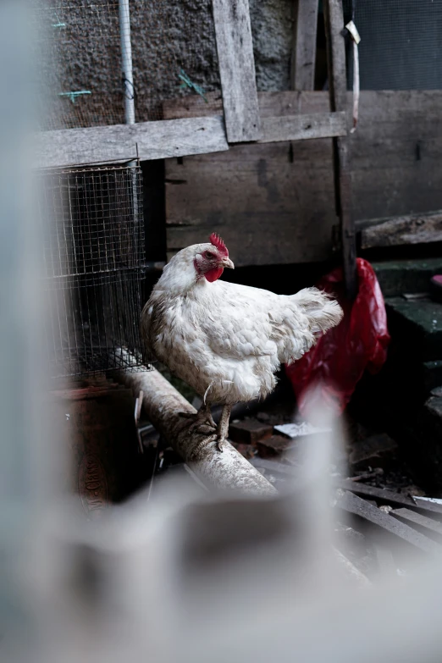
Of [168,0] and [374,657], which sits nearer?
[374,657]

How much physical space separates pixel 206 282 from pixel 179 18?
6.73 feet

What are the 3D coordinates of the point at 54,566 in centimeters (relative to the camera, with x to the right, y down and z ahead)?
(-13, 18, 41)

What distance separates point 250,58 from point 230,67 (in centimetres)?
10

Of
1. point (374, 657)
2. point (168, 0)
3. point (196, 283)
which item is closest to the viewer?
point (374, 657)

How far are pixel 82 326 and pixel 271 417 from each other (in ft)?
4.62

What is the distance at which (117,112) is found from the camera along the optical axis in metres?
3.26

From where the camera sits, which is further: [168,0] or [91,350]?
[168,0]

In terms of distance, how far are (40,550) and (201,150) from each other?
230 centimetres

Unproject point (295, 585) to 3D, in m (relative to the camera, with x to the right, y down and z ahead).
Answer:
(0.06, 0.19, 0.42)

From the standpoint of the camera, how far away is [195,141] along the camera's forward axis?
8.13 ft

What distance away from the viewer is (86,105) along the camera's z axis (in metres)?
3.21

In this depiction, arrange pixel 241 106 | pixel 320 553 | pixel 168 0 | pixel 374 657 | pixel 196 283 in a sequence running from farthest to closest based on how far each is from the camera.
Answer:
pixel 168 0 → pixel 241 106 → pixel 196 283 → pixel 320 553 → pixel 374 657

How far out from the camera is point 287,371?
327 cm

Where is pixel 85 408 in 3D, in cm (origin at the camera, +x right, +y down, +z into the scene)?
(-52, 29, 208)

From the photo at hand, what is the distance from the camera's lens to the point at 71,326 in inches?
81.9

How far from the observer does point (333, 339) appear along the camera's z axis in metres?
3.18

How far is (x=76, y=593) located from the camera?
1.31 ft

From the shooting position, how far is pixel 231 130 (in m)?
2.48

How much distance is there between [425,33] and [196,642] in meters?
3.42

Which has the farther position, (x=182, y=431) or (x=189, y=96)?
(x=189, y=96)

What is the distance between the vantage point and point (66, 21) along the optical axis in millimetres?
1741

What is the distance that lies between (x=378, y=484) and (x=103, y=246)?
1.89 m
